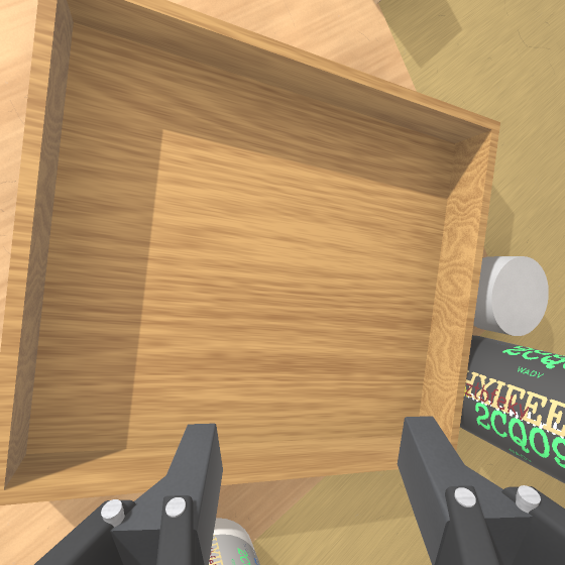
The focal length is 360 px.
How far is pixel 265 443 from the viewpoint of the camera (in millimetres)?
239

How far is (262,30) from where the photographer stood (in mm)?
226

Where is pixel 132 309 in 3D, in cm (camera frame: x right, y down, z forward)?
(-8.5, 1.5, 20.7)

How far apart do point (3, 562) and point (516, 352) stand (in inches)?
12.95

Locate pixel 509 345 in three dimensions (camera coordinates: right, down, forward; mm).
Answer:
(162, 45, 261)

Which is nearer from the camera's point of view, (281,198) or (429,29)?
(281,198)

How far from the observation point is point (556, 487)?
35.5cm

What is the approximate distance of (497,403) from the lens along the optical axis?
233 mm

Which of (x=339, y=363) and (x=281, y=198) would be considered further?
(x=339, y=363)

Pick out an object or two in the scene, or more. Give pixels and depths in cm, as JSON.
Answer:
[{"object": "can", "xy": [518, 403], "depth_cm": 22.1}, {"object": "cylinder", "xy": [511, 295], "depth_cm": 27.7}, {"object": "tray", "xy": [229, 256], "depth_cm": 22.5}]

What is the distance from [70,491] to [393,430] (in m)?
0.213

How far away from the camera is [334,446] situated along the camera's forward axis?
0.809ft

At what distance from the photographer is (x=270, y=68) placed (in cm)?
20.8

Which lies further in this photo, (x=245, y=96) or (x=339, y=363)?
(x=339, y=363)

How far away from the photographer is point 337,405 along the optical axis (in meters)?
0.258

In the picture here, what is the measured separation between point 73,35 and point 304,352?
222 mm

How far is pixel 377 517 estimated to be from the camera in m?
0.282

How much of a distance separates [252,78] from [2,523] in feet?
0.937
